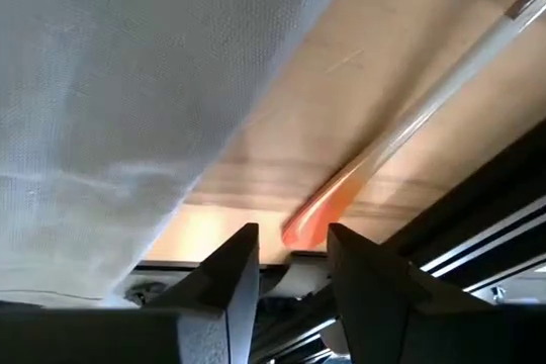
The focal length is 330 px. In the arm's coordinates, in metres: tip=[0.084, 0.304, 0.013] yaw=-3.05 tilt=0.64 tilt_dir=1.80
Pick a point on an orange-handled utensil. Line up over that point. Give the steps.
Orange-handled utensil: at (348, 192)
Spot straight below the gripper: (288, 190)
Error right in the picture ≈ 0.022 m
Error up in the picture ≈ 0.000 m
Picture right, in the arm's axes = (cos(yaw), sin(yaw)) = (cos(-3.05), sin(-3.05)) = (-0.996, -0.091)
Picture up, in the arm's axes = (-sin(yaw), cos(yaw)) = (0.091, -0.996)
Move = error right × picture right + error up × picture up = 0.022 × (-0.996, -0.091) + 0.000 × (0.091, -0.996) = (-0.022, -0.002) m
Goal = tip + move = (0.084, 0.304) + (-0.022, -0.002) = (0.062, 0.302) m
Length of the move = √((-0.022)² + (-0.002)²) = 0.022 m
Lined up to begin with (within 0.02 m)? 0.022 ≥ 0.02, so no
